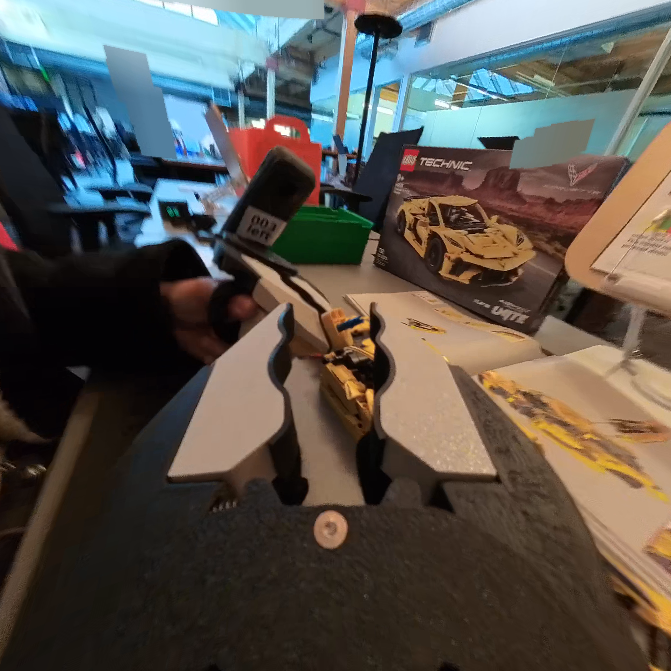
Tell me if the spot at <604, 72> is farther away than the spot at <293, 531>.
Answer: Yes
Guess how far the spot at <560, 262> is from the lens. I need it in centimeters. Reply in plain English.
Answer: The spot at <560, 262> is at a depth of 42.2 cm.
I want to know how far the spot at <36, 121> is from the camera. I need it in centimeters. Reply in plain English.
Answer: The camera depth at the spot at <36, 121> is 241.1 cm.
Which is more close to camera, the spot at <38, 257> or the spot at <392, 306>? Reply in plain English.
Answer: Of the spot at <38, 257> and the spot at <392, 306>, the one in front from the camera's view is the spot at <38, 257>.
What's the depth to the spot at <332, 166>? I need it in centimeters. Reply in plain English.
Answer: The image puts the spot at <332, 166> at a depth of 425.5 cm.
